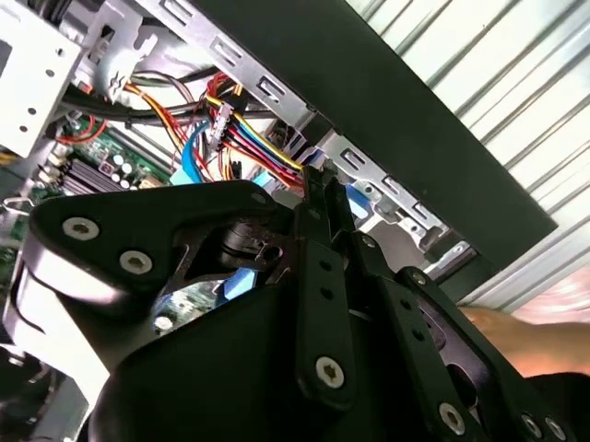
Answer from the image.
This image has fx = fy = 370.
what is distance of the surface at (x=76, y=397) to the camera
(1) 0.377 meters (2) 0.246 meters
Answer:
1
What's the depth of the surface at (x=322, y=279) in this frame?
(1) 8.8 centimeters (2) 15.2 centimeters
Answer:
1
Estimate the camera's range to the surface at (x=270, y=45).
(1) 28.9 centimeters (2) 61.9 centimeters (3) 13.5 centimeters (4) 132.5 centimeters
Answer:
3
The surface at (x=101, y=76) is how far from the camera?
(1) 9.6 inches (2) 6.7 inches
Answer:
1
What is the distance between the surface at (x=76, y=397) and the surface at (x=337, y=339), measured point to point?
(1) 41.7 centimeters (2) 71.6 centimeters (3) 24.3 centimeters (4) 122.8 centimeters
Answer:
1
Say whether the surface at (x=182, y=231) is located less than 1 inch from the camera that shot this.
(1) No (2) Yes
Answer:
1
